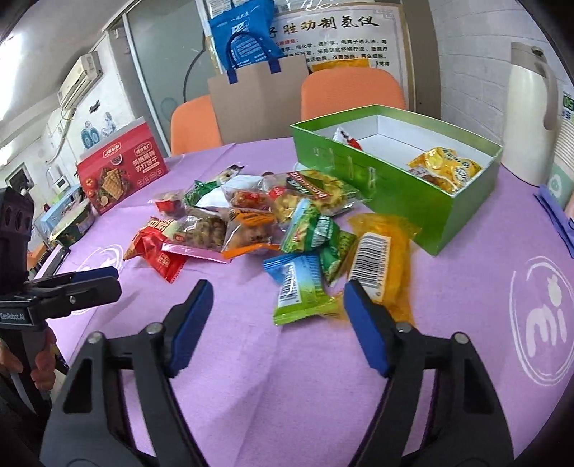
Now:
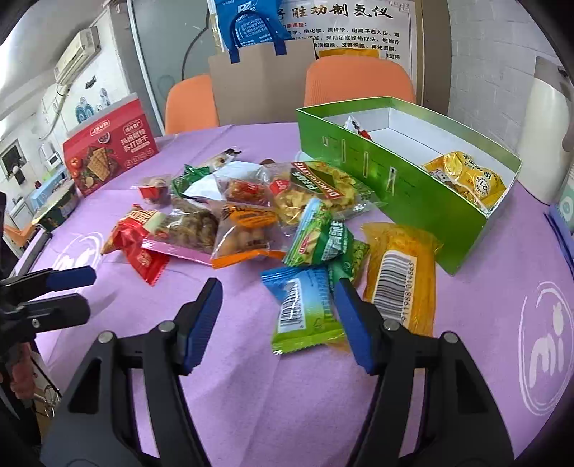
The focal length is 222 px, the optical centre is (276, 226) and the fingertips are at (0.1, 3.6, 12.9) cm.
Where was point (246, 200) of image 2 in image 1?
[250, 207]
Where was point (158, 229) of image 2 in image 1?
[176, 233]
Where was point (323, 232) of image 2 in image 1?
[311, 224]
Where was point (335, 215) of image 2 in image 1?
[324, 212]
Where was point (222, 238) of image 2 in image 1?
[230, 235]
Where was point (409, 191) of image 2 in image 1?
[388, 186]
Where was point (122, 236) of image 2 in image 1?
[144, 242]
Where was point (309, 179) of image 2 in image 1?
[302, 185]
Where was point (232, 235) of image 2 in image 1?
[238, 232]
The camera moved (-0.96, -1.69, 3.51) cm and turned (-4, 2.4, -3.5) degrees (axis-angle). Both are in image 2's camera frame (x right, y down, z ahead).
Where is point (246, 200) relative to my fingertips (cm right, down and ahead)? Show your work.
Match in image 1: (250, 207)
Lens distortion: small
Corrected for the turn = (250, 207) rotated by (4, -2.4, 3.5) degrees = (242, 189)
Parallax in y = 189 - 200 = -11 px
Pixels from centre = 189 - 226 = -37 px
Depth = (focal length * move down - pixels from centre * move ahead) / parallax = (222 * (-1.69) - (-37) * 3.51) / (-11) = (-375.18 - (-129.87)) / (-11) = -245.31 / (-11) = 22.3 cm
Right of the camera = (x - centre x) * depth / focal length = (246 - 276) * 22.3 / 222 = -3.0 cm
Down from the camera = (y - centre y) * depth / focal length = (200 - 226) * 22.3 / 222 = -2.6 cm
From the fingertips = (right, down, depth) - fingertips = (-3.0, -2.6, 22.3) - (0.1, 3.6, 12.9) = (-3.1, -6.2, 9.4) cm
Between the fingers? no
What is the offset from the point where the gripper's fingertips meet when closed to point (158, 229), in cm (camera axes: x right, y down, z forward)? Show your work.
Match in image 1: (176, 233)
Lens distortion: large, but it mostly cancels out here
Corrected for the turn = (176, 233) rotated by (4, -2.4, 3.5) degrees = (165, 211)
Parallax in y = 211 - 229 = -18 px
Pixels from centre = 211 - 226 = -15 px
Depth = (focal length * move down - pixels from centre * move ahead) / parallax = (222 * (-1.69) - (-15) * 3.51) / (-18) = (-375.18 - (-52.65)) / (-18) = -322.53 / (-18) = 17.9 cm
Right of the camera: about -10.6 cm
Down from the camera: about 0.3 cm
From the fingertips = (right, down, depth) - fingertips = (-10.6, 0.3, 17.9) - (0.1, 3.6, 12.9) = (-10.7, -3.3, 5.0) cm
Between the fingers? no
